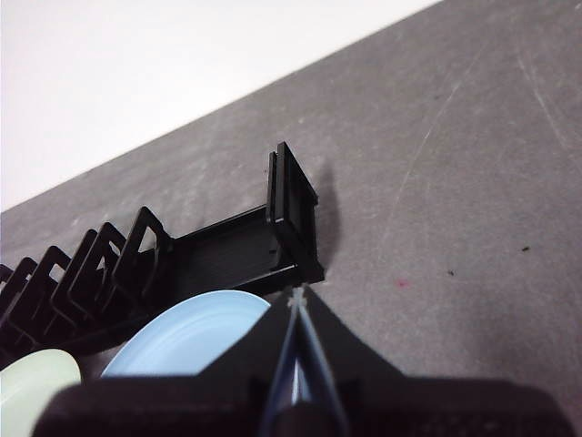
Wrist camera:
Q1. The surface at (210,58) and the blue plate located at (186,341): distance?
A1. about 53.2 centimeters

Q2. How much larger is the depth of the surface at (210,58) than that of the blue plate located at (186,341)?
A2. about 35.0 centimeters

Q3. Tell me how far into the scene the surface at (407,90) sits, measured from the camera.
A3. about 51.8 centimeters

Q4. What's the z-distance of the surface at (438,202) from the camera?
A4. about 36.1 centimeters

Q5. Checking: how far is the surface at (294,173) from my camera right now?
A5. about 39.8 centimeters

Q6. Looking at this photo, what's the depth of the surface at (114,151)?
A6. about 84.3 centimeters

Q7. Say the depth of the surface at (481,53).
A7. about 49.9 centimeters

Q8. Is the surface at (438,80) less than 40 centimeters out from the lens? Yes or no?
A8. no

